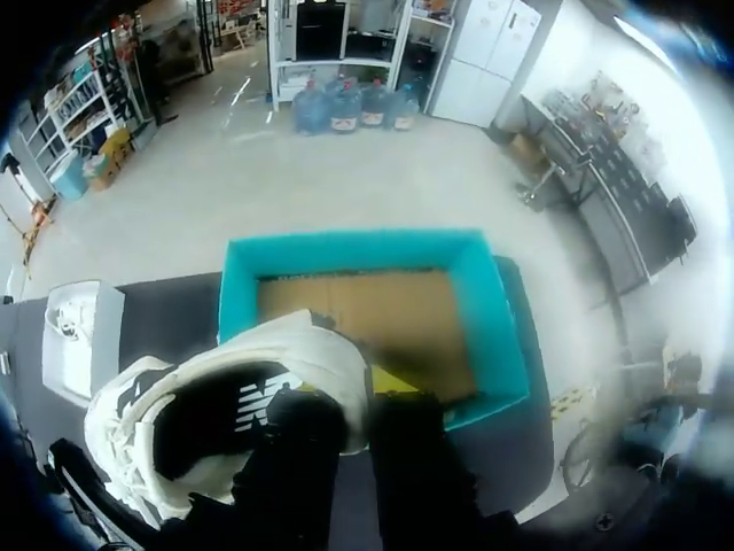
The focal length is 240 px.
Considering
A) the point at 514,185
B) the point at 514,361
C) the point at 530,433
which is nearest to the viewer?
the point at 514,361

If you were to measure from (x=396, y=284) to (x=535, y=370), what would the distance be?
1.310 ft

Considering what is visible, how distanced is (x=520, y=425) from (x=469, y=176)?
2013 millimetres

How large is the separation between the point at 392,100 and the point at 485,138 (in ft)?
4.26

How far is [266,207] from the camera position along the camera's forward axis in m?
1.49

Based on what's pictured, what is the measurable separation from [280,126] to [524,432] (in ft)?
8.51

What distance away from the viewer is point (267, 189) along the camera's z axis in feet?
5.10

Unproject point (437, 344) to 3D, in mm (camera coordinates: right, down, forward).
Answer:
(148, 127, 432)

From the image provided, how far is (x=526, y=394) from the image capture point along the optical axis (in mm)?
258

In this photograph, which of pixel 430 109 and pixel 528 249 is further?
pixel 430 109

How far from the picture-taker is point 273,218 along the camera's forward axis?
4.795 feet

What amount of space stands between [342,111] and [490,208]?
1463mm

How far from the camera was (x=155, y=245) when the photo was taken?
4.276ft

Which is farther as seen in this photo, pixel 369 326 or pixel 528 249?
pixel 528 249

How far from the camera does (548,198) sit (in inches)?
76.35

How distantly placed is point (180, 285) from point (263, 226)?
1087 mm

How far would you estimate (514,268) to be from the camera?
53.3 cm

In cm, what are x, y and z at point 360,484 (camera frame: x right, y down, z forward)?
(0.2, 36.7, 31.4)

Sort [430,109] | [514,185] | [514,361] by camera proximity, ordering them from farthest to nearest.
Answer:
1. [430,109]
2. [514,185]
3. [514,361]

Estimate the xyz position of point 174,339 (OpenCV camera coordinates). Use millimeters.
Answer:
(-377, 124, 378)

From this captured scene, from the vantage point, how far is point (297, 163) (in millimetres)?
1681

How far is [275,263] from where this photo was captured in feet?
1.28
